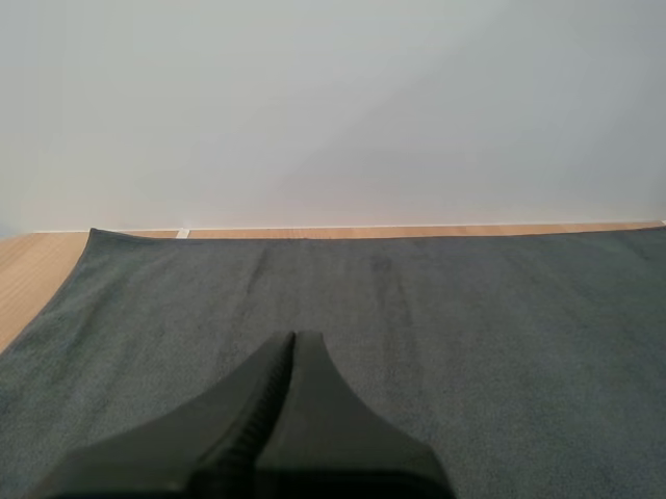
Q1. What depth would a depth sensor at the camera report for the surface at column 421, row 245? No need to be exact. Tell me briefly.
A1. Maybe 46 centimeters.

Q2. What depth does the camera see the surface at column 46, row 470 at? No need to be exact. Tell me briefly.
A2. It's roughly 23 centimeters from the lens.

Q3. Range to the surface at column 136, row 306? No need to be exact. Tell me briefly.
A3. 35 centimeters or so.

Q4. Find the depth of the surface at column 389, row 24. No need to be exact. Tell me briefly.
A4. It's 39 centimeters away.

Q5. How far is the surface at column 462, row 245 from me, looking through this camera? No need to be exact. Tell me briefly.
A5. Its depth is about 46 centimeters.

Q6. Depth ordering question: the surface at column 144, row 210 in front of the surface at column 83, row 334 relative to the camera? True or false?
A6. False

